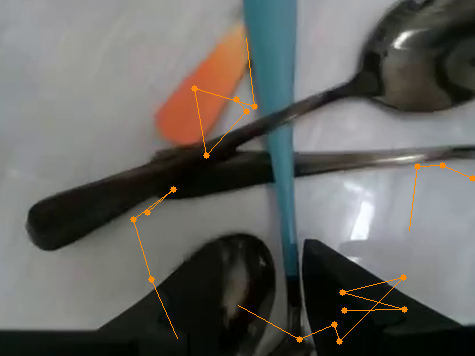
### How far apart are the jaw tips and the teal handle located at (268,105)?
47 millimeters.

